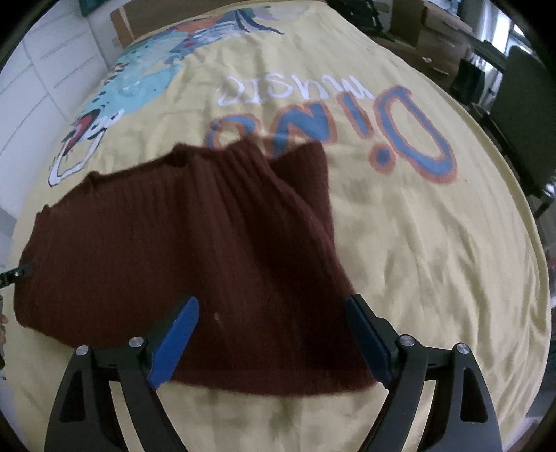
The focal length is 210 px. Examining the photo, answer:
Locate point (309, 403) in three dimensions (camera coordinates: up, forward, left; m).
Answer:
(-0.132, 0.131, -0.028)

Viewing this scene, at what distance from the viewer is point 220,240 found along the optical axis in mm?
165

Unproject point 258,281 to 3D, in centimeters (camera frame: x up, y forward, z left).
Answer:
(-3.2, 15.5, 1.1)

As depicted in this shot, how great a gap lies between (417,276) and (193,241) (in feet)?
0.648

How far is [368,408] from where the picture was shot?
12.2cm

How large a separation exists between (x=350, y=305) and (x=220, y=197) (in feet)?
0.445

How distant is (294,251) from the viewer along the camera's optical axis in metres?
0.150

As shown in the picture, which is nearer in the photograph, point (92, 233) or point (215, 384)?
point (215, 384)

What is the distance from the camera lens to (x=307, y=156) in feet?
0.555

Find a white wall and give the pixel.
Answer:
[45,63]

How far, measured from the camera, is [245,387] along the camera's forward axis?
0.127m

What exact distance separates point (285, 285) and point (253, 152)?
0.125 m

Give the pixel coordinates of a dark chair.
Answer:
[521,115]

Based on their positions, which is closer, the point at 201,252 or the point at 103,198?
the point at 201,252

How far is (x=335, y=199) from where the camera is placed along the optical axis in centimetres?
20.0

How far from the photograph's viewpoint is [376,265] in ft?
0.552

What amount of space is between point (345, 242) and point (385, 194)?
70 millimetres

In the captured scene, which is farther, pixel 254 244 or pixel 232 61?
pixel 232 61

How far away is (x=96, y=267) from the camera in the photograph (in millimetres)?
176
